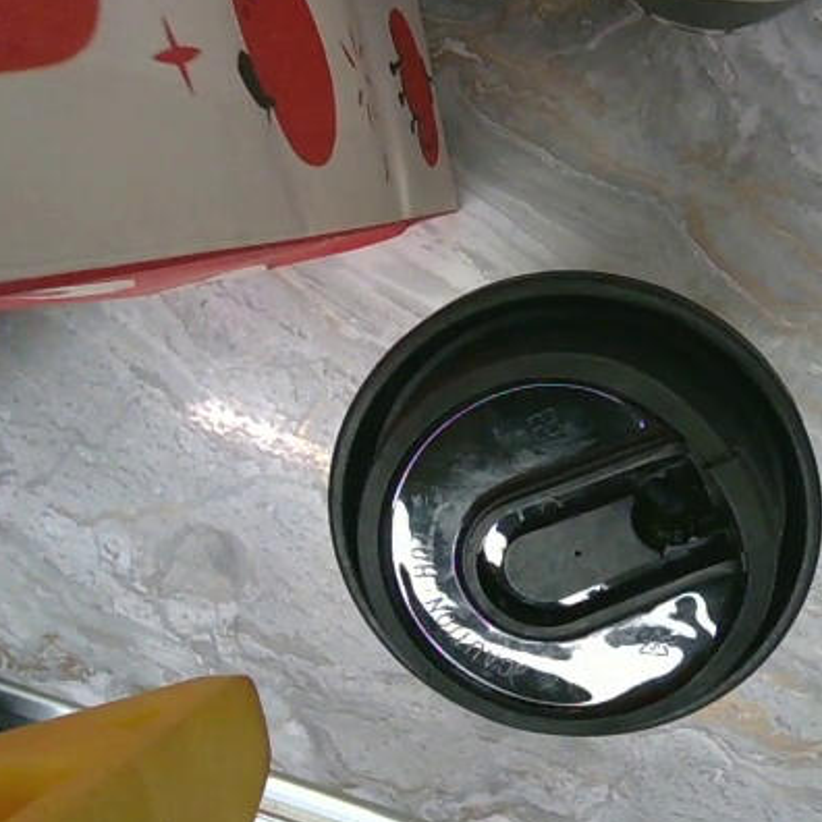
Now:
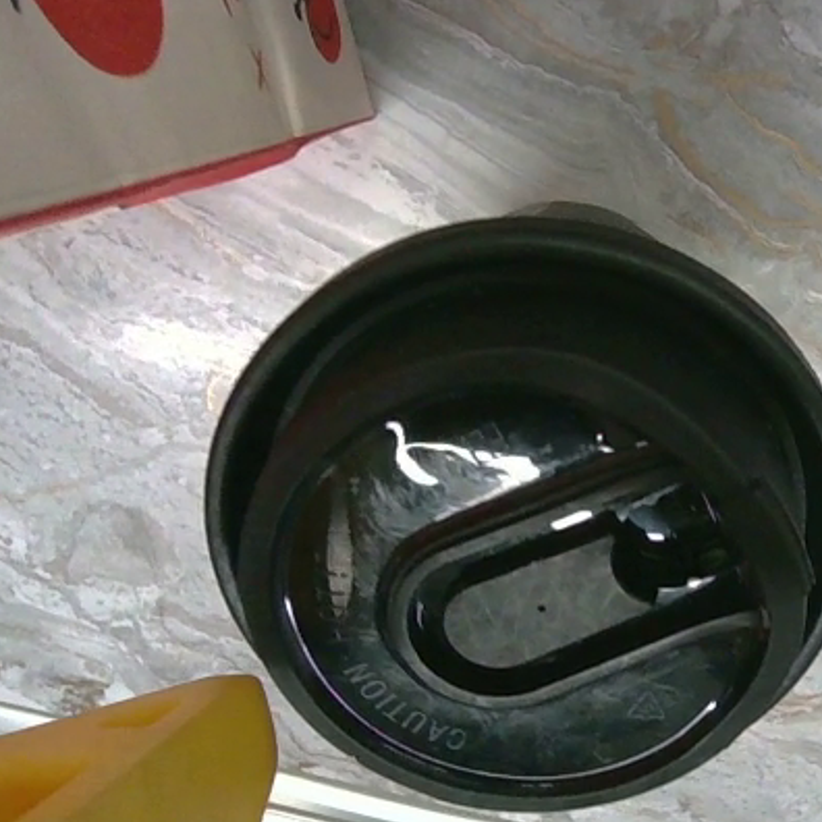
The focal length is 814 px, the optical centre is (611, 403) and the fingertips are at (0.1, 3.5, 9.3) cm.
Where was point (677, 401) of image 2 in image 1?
[681, 396]
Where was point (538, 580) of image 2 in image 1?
[576, 530]
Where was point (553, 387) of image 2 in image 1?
[595, 382]
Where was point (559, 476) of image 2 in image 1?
[595, 449]
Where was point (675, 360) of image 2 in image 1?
[682, 371]
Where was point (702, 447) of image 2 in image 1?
[698, 427]
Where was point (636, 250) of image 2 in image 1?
[660, 296]
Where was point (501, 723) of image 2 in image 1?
[541, 653]
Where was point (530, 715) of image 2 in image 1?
[564, 645]
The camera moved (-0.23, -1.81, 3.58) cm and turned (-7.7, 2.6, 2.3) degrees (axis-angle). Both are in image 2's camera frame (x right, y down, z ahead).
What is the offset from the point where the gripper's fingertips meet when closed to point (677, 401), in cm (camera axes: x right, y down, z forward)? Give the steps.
In image 1: (681, 396)
Lens distortion: small
Corrected for the turn = (681, 396) rotated by (7.7, -2.6, -2.3) degrees = (642, 284)
Disparity in y = 284 - 401 = -117 px
Pixels from centre = 284 - 403 = -119 px
Depth = (focal length * move down - pixels from centre * move ahead) / disparity = (814 * (-1.81) - (-119) * 3.58) / (-117) = (-1473.34 - (-426.02)) / (-117) = -1047.32 / (-117) = 9.0 cm
Right of the camera = (x - centre x) * depth / focal length = (677 - 611) * 9.0 / 814 = 0.7 cm
Down from the camera = (y - centre y) * depth / focal length = (401 - 403) * 9.0 / 814 = 0.0 cm
From the fingertips = (right, down, depth) - fingertips = (0.7, 0.0, 9.0) - (0.1, 3.5, 9.3) = (0.6, -3.5, -0.3) cm
Between the fingers? no
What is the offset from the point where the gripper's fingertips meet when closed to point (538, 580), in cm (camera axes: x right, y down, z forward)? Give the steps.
In image 1: (576, 530)
Lens distortion: small
Corrected for the turn = (576, 530) rotated by (7.7, -2.6, -2.3) degrees = (542, 422)
Disparity in y = 422 - 580 = -158 px
Pixels from centre = 422 - 403 = 19 px
Depth = (focal length * move down - pixels from centre * move ahead) / disparity = (814 * (-1.81) - 19 * 3.58) / (-158) = (-1473.34 - 68.02) / (-158) = -1541.36 / (-158) = 9.8 cm
Right of the camera = (x - centre x) * depth / focal length = (538 - 611) * 9.8 / 814 = -0.9 cm
Down from the camera = (y - centre y) * depth / focal length = (580 - 403) * 9.8 / 814 = 2.1 cm
From the fingertips = (right, down, depth) - fingertips = (-0.9, 2.1, 9.8) - (0.1, 3.5, 9.3) = (-1.0, -1.4, 0.5) cm
Between the fingers? maybe
